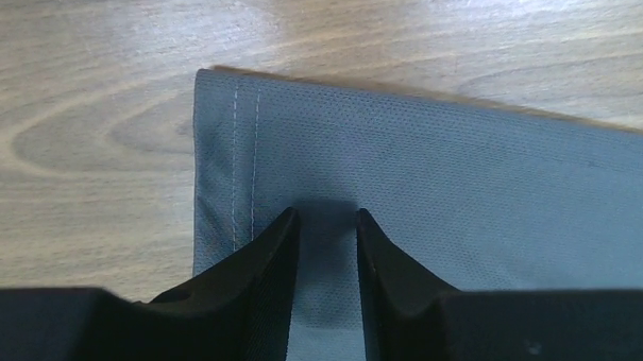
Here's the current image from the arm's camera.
Q: Please estimate how far the grey cloth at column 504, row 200 lies ahead of the gripper tips along its pointing axis. In cm, please. Answer in JSON.
A: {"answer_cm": 0.8}
Q: In this picture, the grey cloth is left of the gripper or right? Answer in JSON.
A: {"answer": "right"}
